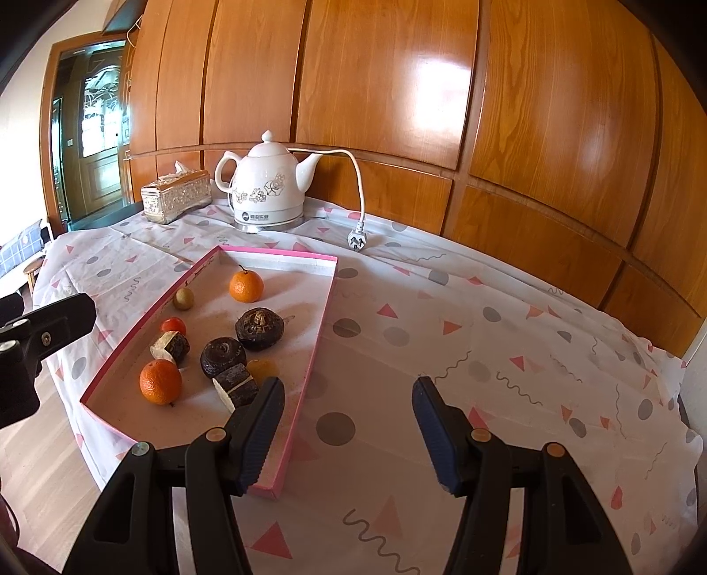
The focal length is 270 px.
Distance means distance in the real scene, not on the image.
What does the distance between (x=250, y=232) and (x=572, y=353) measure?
59.7 centimetres

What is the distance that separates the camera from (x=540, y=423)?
21.2 cm

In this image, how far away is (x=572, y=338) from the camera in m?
0.311

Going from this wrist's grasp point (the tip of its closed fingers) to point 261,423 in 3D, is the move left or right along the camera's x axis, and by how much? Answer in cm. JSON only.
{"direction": "left", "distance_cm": 3.1}

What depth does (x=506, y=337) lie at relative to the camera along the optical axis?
12.51 inches

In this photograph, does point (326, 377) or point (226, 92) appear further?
point (226, 92)

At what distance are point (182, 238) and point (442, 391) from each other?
507 millimetres

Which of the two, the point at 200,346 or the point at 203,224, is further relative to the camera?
the point at 203,224

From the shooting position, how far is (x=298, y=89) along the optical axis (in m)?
0.462

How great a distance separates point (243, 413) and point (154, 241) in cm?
53.1

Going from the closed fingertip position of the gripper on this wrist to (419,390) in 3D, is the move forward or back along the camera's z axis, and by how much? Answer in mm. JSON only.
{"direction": "back", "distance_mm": 22}

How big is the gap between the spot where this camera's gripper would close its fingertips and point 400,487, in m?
0.105

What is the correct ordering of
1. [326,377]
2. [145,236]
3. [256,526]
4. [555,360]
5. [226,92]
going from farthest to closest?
[226,92], [145,236], [555,360], [326,377], [256,526]

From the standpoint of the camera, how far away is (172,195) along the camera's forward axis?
0.508 metres

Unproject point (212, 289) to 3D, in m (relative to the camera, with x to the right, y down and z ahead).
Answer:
(-0.172, -0.024, 0.318)

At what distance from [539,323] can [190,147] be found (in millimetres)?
1040

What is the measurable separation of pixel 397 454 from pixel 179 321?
0.235 meters

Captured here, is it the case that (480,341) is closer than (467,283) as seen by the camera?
Yes

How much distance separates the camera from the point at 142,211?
0.602m

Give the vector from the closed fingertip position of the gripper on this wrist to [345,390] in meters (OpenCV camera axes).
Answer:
(-0.002, 0.035, 0.100)

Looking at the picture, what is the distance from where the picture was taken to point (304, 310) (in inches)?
11.98

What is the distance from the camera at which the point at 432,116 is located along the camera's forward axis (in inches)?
15.00

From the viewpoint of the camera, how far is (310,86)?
1.442ft

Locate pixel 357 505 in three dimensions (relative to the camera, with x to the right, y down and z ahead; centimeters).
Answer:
(0.7, 13.4, 14.9)

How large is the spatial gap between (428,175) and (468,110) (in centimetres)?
15.4

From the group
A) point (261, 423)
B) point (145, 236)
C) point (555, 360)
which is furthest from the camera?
point (145, 236)

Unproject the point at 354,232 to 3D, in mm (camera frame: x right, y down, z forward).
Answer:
(12, -126, 444)
